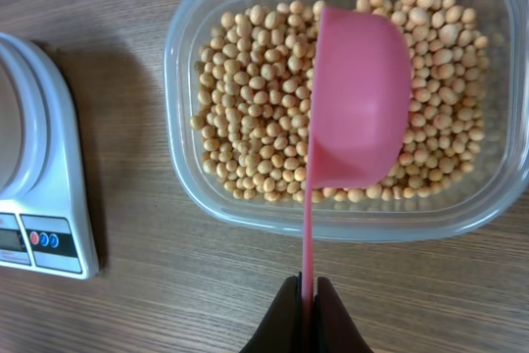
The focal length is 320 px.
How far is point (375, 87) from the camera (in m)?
0.106
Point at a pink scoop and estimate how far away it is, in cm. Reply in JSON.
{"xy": [362, 69], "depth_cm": 10.5}
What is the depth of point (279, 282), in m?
0.233
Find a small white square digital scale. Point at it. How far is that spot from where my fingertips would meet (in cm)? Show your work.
Where the fingertips would meet: pixel (307, 292), depth: about 9.5 cm
Small white square digital scale: pixel (44, 228), depth: about 28.7 cm
Forward = object depth - fingertip depth = 28.7 - 9.5 = 19.2 cm
Right of the fingertips: about -24.0 cm
Down from the fingertips: about 1.4 cm
Straight-line distance = sqrt(forward^2 + right^2 + down^2) = sqrt(19.2^2 + (-24.0)^2 + 1.4^2) = 30.8 cm
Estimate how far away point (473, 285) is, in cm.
18.8
